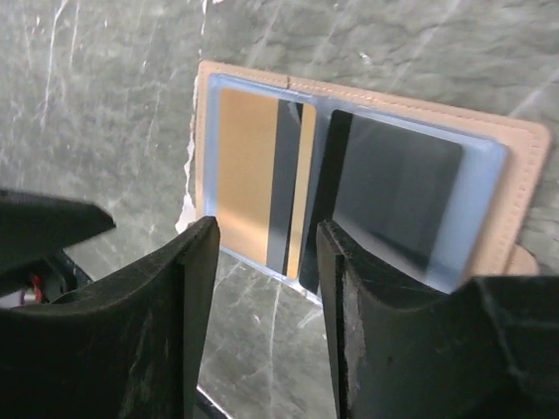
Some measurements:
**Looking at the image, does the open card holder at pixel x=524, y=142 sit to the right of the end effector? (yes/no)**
yes

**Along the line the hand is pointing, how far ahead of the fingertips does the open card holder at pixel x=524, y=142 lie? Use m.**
0.007 m

